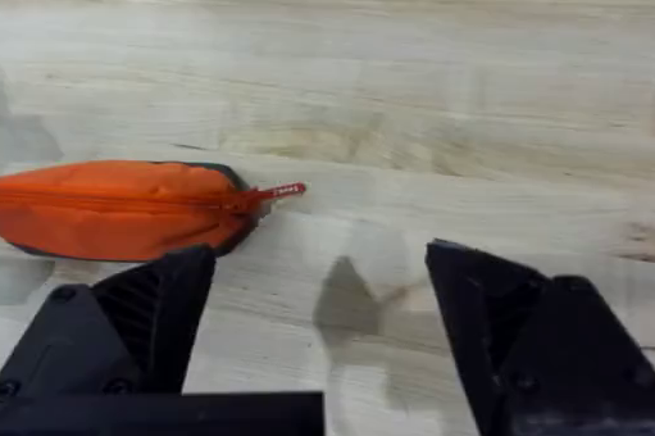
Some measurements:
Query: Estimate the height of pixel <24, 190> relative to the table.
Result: 9.4 cm
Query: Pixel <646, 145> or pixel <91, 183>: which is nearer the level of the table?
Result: Pixel <646, 145>
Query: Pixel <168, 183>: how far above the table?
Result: 7.6 cm
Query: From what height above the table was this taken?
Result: 37.1 cm
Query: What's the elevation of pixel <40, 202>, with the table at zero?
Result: 9.1 cm
